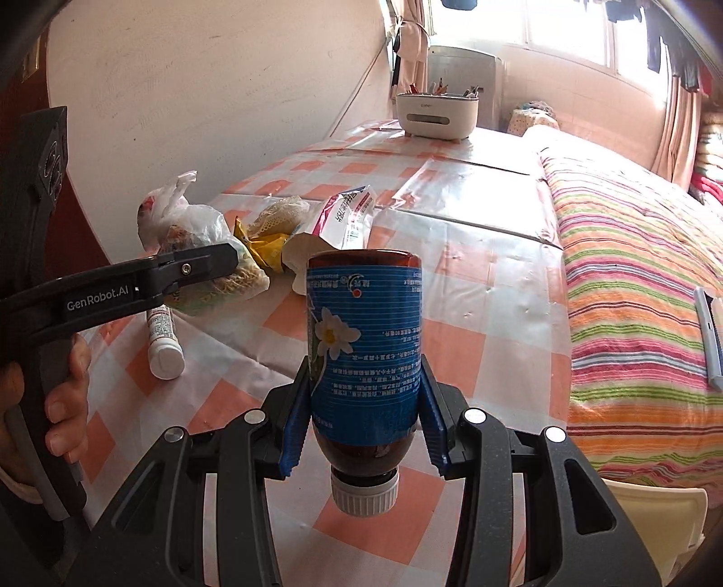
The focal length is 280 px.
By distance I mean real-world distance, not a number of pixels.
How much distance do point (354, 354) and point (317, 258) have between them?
33 mm

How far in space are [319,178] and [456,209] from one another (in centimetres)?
24.8

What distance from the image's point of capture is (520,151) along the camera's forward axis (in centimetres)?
53.8

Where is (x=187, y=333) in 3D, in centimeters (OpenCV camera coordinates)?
(-16.3, 3.4, 22.1)

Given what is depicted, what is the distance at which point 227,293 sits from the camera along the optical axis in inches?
6.35

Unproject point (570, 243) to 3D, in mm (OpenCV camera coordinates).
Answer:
(297, -76, 309)

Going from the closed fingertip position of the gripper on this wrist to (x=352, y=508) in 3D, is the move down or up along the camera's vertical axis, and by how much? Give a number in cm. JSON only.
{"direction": "down", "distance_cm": 5.2}

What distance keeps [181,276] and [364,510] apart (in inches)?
5.45

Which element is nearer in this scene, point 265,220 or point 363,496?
point 363,496

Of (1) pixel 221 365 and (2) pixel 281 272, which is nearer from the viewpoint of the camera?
(1) pixel 221 365

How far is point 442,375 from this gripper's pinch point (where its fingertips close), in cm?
7.2

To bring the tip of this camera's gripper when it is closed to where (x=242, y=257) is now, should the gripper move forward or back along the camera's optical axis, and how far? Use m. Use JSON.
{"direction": "forward", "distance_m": 0.035}

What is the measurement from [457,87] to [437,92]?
1.329 meters

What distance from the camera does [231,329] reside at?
8.67 inches

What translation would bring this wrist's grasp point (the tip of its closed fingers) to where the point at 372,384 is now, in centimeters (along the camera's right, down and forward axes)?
(0.2, -0.9, -4.4)

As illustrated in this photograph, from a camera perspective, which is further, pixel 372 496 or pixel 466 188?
pixel 466 188

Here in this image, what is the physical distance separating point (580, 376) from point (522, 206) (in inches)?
10.12

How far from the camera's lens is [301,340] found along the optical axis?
20.8cm

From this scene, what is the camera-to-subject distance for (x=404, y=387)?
0.089m

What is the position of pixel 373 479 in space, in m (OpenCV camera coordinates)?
(0.004, 0.070, 0.090)

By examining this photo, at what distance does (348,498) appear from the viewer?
0.092m

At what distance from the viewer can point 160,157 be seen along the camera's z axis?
0.457m

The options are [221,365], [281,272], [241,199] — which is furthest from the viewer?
[241,199]

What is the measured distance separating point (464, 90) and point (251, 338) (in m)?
2.040

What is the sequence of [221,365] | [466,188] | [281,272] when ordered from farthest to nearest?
[466,188] → [281,272] → [221,365]

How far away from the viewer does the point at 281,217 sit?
0.265m

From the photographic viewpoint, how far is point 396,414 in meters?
0.088
